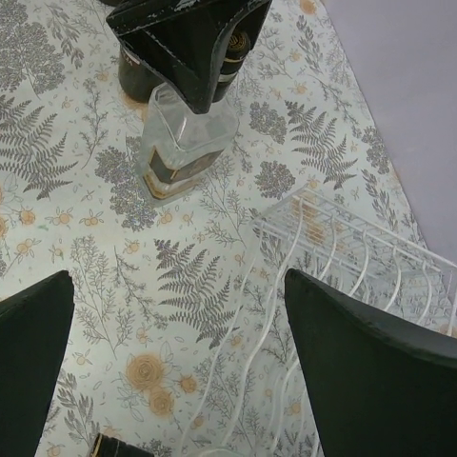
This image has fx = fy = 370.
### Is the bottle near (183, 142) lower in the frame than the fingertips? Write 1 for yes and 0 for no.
0.

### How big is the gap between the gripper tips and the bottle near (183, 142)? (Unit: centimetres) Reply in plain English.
From the end effector fingertips to the bottle near (183, 142) it is 19.2 centimetres.

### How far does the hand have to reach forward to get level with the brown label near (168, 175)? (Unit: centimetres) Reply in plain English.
Along where the gripper points, the separation between its tips and the brown label near (168, 175) is 20.2 centimetres.

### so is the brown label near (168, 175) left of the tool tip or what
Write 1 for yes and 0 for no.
1

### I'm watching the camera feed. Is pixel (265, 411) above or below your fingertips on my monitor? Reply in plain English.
Pixel (265, 411) appears below the fingertips in the image.

